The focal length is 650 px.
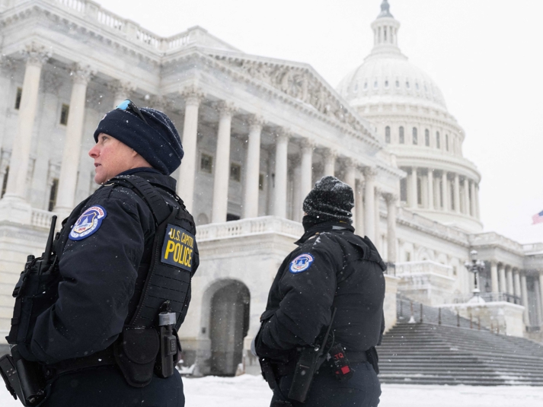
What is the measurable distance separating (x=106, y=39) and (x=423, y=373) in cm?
2039

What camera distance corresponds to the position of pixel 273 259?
25818 millimetres

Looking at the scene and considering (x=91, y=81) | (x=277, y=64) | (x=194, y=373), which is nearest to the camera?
(x=194, y=373)

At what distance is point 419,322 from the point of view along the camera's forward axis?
2961 centimetres

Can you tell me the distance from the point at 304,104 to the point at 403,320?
1484cm

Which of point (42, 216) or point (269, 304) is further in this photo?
point (42, 216)

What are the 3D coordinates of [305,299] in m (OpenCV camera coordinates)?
(0.21, 0.59, 4.04)

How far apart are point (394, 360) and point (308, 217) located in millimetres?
20607

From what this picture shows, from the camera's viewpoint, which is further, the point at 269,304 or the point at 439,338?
the point at 439,338

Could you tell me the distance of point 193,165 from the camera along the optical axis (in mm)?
32559

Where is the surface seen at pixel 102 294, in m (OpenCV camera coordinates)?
(-0.69, 0.37, 2.67)

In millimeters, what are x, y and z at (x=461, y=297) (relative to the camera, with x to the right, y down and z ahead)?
(15516, 7724, 53683)

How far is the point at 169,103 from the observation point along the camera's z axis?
112 ft

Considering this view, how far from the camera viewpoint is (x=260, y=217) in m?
26.8

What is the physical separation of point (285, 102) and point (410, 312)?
13875 millimetres

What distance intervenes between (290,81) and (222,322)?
1644 cm

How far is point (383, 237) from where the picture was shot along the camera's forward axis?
65.3 meters

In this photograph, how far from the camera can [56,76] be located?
103 feet

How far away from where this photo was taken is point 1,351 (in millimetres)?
24169

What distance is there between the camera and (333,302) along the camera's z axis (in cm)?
442

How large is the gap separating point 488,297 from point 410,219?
16829mm

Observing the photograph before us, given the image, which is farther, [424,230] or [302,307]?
[424,230]

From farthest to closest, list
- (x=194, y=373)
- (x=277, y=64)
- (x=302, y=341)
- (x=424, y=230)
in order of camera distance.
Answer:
1. (x=424, y=230)
2. (x=277, y=64)
3. (x=194, y=373)
4. (x=302, y=341)
